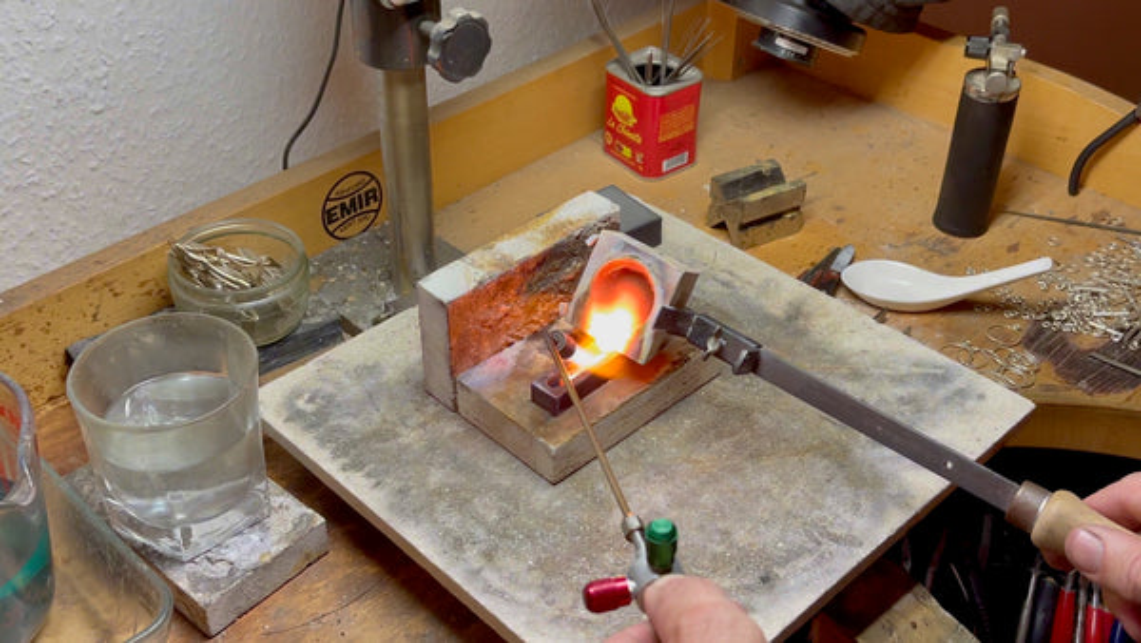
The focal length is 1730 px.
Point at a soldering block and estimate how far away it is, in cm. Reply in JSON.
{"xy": [504, 290], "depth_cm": 92.8}
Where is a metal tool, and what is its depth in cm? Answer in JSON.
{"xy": [889, 432], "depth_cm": 84.6}
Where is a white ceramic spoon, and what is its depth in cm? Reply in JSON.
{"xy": [927, 284], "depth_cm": 108.2}
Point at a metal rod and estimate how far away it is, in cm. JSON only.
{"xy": [407, 174], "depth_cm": 101.3}
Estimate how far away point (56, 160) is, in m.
1.115
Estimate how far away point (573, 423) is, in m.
0.903
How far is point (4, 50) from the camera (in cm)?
105.5
